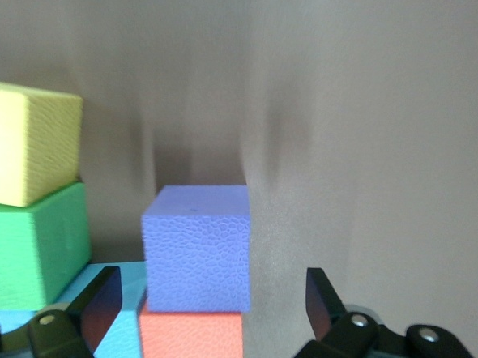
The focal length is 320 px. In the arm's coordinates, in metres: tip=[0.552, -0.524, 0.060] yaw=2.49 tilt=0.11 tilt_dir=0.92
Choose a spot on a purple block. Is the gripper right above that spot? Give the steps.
Purple block: at (197, 249)
Spot straight below the gripper: (213, 284)
Offset right in the picture: about -0.007 m
Offset up in the picture: about 0.020 m
Picture right, in the arm's axes = (cos(yaw), sin(yaw)) = (cos(2.49), sin(2.49)) = (-0.795, 0.606)
Picture up, in the arm's axes = (-sin(yaw), cos(yaw)) = (-0.606, -0.795)
Move = offset right * picture right + offset up * picture up = -0.007 * (-0.795, 0.606) + 0.020 * (-0.606, -0.795) = (-0.007, -0.020) m
Goal = tip + move = (0.552, -0.524) + (-0.007, -0.020) = (0.545, -0.544) m
Length of the move = sqrt((-0.007)^2 + (-0.020)^2) = 0.021 m
Lined up (within 0.02 m)? 0.021 >= 0.02, so no
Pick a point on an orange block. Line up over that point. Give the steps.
Orange block: at (190, 335)
Spot straight below the gripper: (213, 284)
Offset right in the picture: about -0.014 m
Offset up in the picture: about -0.032 m
Picture right, in the arm's axes = (cos(yaw), sin(yaw)) = (cos(2.49), sin(2.49)) = (-0.795, 0.606)
Picture up, in the arm's axes = (-sin(yaw), cos(yaw)) = (-0.606, -0.795)
Move = offset right * picture right + offset up * picture up = -0.014 * (-0.795, 0.606) + (-0.032) * (-0.606, -0.795) = (0.031, 0.017) m
Goal = tip + move = (0.552, -0.524) + (0.031, 0.017) = (0.583, -0.507) m
Length of the move = sqrt(0.031^2 + 0.017^2) = 0.035 m
Lined up before the move (within 0.02 m)? 0.035 >= 0.02, so no
